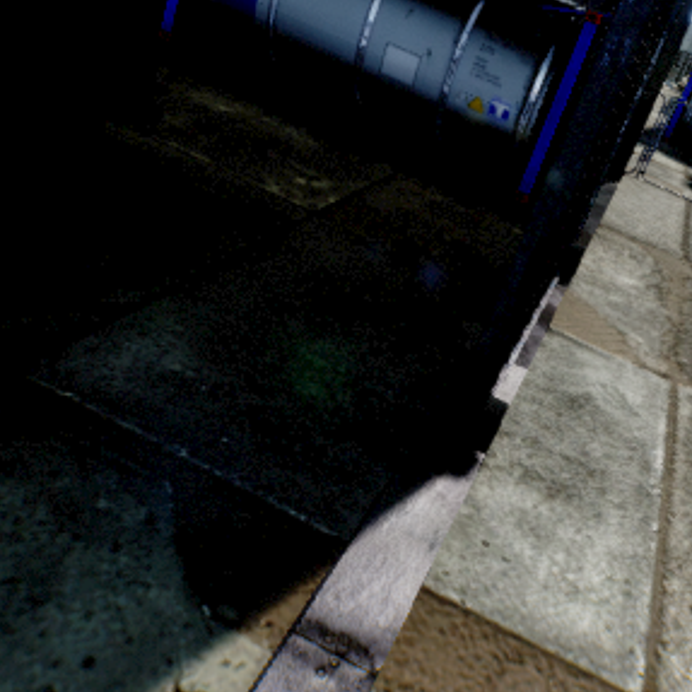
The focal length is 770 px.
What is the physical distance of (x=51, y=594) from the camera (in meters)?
4.28

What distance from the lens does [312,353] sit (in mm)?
6542

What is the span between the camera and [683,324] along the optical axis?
9.20m

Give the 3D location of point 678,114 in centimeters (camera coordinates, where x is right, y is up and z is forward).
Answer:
(1059, 736, 2241)

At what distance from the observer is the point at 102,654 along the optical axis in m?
4.09

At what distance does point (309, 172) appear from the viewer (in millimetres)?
9938

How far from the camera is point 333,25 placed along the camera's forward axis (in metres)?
11.8

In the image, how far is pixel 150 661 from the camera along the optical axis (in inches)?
162

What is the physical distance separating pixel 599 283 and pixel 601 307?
0.74 meters

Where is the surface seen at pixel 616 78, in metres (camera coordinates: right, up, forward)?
(1.62, 1.62, 4.28)

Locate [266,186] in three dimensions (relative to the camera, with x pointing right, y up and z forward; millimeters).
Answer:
(-878, 1894, 9148)

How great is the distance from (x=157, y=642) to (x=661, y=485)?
400cm

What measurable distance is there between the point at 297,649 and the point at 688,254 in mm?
9873

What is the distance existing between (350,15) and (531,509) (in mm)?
8826

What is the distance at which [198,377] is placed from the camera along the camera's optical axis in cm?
593

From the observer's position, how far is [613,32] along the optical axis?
13.7 ft

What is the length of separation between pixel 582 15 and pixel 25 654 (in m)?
9.74
